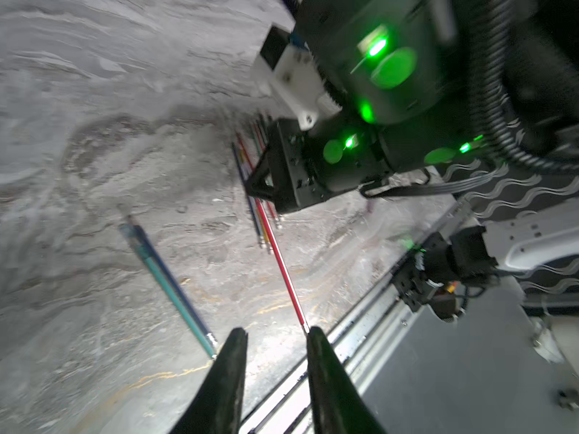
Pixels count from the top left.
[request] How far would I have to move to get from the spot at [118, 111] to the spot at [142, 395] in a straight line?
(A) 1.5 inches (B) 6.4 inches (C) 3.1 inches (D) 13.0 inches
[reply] D
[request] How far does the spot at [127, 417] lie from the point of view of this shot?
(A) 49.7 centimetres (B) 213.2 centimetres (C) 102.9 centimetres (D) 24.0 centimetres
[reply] D
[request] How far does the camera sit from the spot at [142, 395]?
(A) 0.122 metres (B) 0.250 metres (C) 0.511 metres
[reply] B
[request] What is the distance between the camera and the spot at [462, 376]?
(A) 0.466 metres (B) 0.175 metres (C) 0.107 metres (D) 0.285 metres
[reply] A
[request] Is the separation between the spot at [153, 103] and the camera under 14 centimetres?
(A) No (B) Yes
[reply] A
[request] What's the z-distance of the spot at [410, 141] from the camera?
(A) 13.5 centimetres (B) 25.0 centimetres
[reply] A
